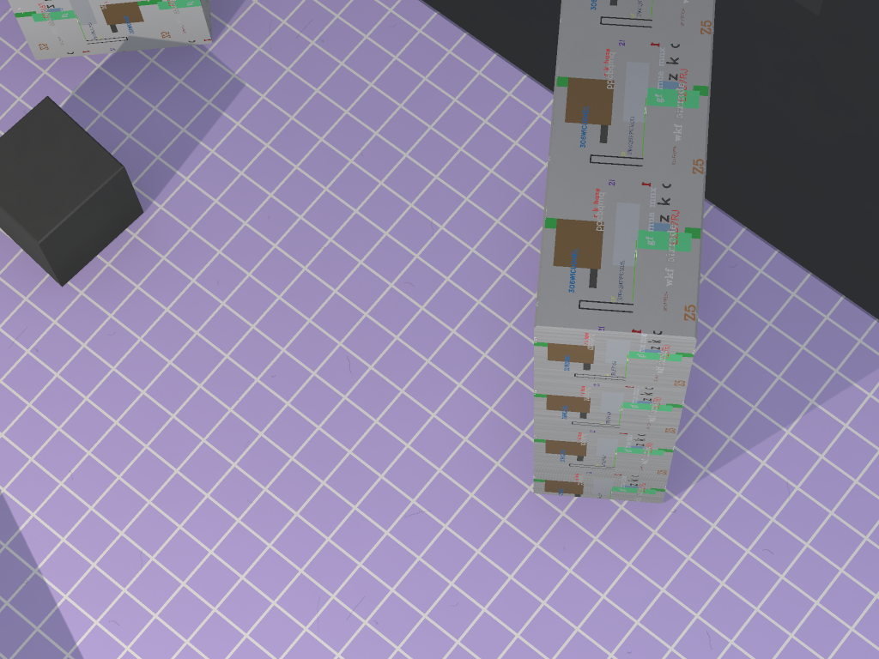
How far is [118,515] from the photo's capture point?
95.6 cm

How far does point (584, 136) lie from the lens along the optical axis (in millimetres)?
781

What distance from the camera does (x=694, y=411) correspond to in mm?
962

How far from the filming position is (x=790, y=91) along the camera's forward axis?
1.223 m

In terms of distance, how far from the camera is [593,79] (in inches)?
31.06

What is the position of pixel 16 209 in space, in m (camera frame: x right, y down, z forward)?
(-0.190, -0.054, 0.954)

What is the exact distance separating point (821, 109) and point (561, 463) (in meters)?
0.396

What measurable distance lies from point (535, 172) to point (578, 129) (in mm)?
226

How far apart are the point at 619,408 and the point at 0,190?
12.27 inches

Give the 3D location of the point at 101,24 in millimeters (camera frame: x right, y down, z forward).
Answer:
(-161, -146, 1012)

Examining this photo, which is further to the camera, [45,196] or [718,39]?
[718,39]

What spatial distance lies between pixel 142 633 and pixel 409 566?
12.1cm

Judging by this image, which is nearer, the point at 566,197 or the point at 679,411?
the point at 566,197

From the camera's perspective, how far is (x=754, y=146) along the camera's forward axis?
131.1 centimetres

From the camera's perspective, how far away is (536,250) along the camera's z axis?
99.4 cm

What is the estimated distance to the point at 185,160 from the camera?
3.339 ft
